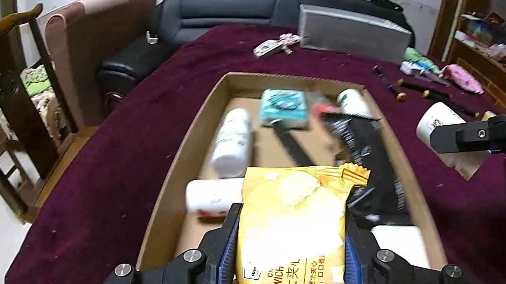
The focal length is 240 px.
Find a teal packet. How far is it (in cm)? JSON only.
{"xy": [285, 109], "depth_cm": 28.5}
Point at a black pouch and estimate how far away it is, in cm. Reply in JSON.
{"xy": [379, 167], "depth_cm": 19.3}
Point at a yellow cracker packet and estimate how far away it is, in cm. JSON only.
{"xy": [293, 229], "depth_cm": 9.4}
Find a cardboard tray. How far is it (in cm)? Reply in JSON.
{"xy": [186, 140], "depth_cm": 19.9}
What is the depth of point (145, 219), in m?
0.17
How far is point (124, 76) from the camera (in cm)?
99.0
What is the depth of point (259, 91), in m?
0.33
